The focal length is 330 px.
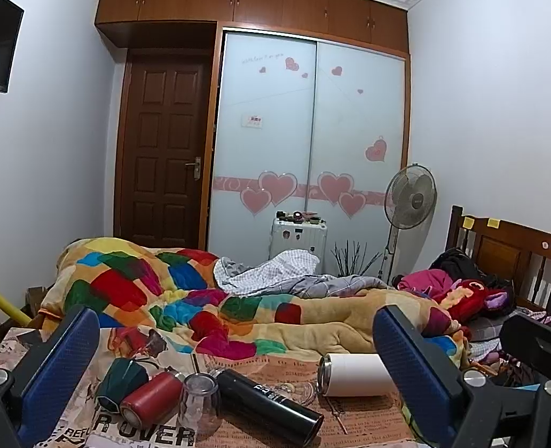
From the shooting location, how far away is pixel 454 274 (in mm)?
1446

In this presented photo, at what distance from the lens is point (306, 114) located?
237.1 centimetres

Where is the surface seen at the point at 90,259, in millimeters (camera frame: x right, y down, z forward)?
(-619, 125, 977)

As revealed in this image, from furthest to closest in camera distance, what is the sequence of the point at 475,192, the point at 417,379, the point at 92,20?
1. the point at 92,20
2. the point at 475,192
3. the point at 417,379

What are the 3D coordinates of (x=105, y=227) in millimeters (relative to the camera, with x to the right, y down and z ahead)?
(-1659, 44, 2915)

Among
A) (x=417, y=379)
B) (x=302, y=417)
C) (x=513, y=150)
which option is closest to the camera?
(x=417, y=379)

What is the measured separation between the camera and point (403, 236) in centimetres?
251.6

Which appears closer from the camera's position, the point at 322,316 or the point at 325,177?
the point at 322,316

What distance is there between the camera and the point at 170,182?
292.9 centimetres

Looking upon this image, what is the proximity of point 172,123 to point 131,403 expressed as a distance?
2.80 metres

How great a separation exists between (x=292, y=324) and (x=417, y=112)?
207.5 cm

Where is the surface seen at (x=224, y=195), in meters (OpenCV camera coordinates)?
(-0.376, -0.214, 2.407)

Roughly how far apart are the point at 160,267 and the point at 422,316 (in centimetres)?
92.8

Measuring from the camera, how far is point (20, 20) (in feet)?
3.22

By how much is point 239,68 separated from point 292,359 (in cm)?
211.4

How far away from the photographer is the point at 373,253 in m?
2.56

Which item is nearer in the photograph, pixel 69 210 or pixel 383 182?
pixel 69 210

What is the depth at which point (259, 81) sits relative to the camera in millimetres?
2287

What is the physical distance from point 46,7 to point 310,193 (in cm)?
224.7

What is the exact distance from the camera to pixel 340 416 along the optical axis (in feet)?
1.67

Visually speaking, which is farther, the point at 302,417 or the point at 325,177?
the point at 325,177

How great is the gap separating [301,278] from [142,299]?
21.37 inches

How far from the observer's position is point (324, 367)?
0.55m
